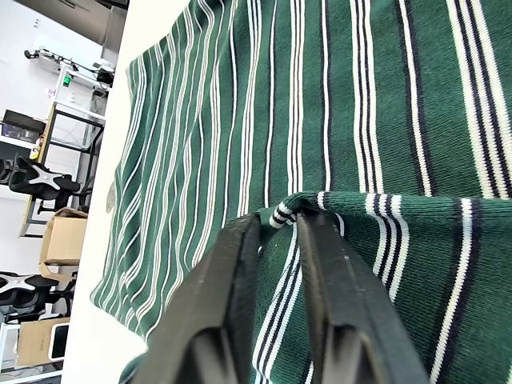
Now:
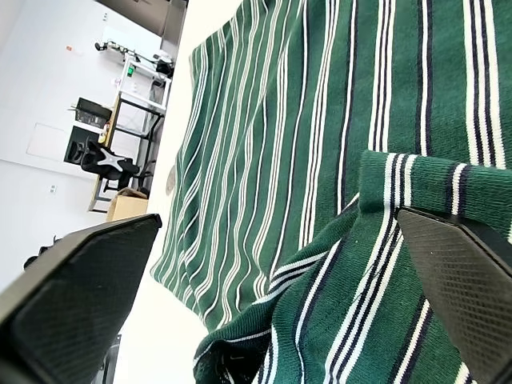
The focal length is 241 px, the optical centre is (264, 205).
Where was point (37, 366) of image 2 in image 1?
on the gripper
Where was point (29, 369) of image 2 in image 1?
on the gripper
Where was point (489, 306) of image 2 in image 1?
on the gripper
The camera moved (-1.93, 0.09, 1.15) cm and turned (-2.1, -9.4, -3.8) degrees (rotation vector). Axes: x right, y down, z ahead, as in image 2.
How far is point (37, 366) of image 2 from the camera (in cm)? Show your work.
Match in image 1: it moves with the camera, so can't triangulate
Depth by eye ≈ 4.6 cm
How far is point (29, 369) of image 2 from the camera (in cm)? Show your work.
Match in image 1: it moves with the camera, so can't triangulate
Depth by eye ≈ 4.5 cm
